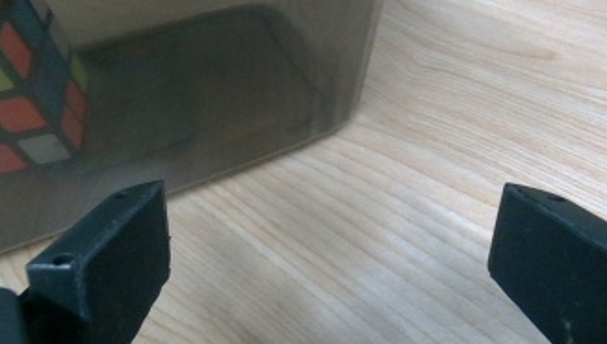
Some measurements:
Q: camera to the surface at (580, 105) distance pls
Use centimetres. Roughly is fine.
A: approximately 18 cm
Q: How far is the surface at (288, 285) from me, looking through this camera? Use centimetres. Roughly is fine.
A: approximately 13 cm
Q: What distance is there between the surface at (342, 270) and the surface at (288, 285)? Use centimetres. Roughly is fine.
A: approximately 2 cm
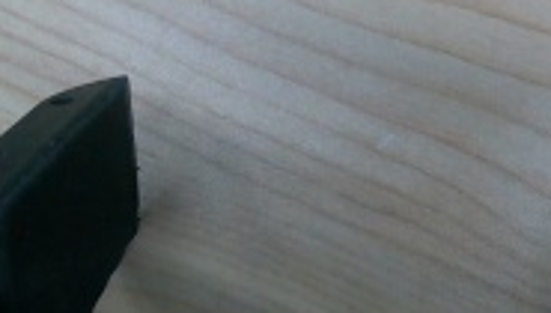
Q: camera to the surface at (329, 117) distance pls
Use centimetres. Roughly is fine.
A: approximately 11 cm
Q: How far is the surface at (311, 10) from me, looking through this camera? Use centimetres. Roughly is fine.
A: approximately 12 cm
Q: What distance is there between the surface at (165, 195) and the surface at (49, 269)? Use centimetres. Roughly is fine.
A: approximately 4 cm
